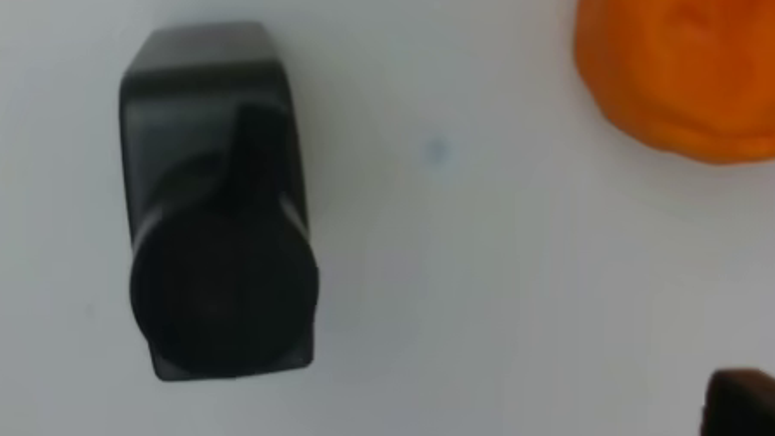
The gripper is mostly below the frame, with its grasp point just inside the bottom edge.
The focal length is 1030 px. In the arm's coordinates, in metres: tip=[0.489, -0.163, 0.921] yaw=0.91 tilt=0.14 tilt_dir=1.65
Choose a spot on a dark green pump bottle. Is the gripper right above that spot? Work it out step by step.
Dark green pump bottle: pixel (221, 211)
Where the gripper would land: (255, 249)
Error right in the image ≈ -0.006 m
Error up in the image ≈ 0.006 m
Image right, in the arm's axes = (cos(yaw), sin(yaw)) = (cos(0.91), sin(0.91)) = (0.614, 0.790)
Image up, in the arm's axes = (-sin(yaw), cos(yaw)) = (-0.790, 0.614)
Move = error right × image right + error up × image up = -0.006 × (0.614, 0.790) + 0.006 × (-0.790, 0.614) = (-0.008, -0.001) m
Goal = tip + move = (0.489, -0.163) + (-0.008, -0.001) = (0.481, -0.164) m
Distance to move = √((-0.008)² + (-0.001)²) = 0.008 m
Lined up (within 0.02 m)? 0.008 < 0.02, so yes
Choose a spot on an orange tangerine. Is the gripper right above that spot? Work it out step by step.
Orange tangerine: pixel (698, 18)
Where the gripper would land: (255, 249)
Error right in the image ≈ 0.114 m
Error up in the image ≈ 0.024 m
Image right, in the arm's axes = (cos(yaw), sin(yaw)) = (cos(0.91), sin(0.91)) = (0.614, 0.790)
Image up, in the arm's axes = (-sin(yaw), cos(yaw)) = (-0.790, 0.614)
Move = error right × image right + error up × image up = 0.114 × (0.614, 0.790) + 0.024 × (-0.790, 0.614) = (0.051, 0.105) m
Goal = tip + move = (0.489, -0.163) + (0.051, 0.105) = (0.540, -0.058) m
Distance to move = √(0.051² + 0.105²) = 0.117 m
Lined up (within 0.02 m)? 0.117 ≥ 0.02, so no
